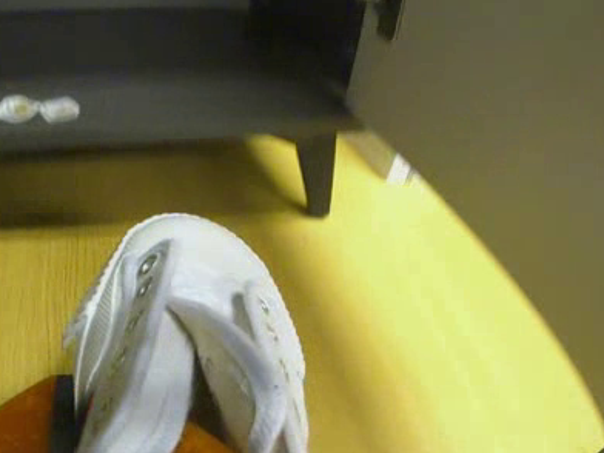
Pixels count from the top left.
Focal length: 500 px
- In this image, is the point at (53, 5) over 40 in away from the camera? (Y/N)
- N
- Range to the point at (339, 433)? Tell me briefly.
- About 12.0 in.
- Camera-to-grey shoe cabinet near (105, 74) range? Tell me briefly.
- Maybe 13.8 in.
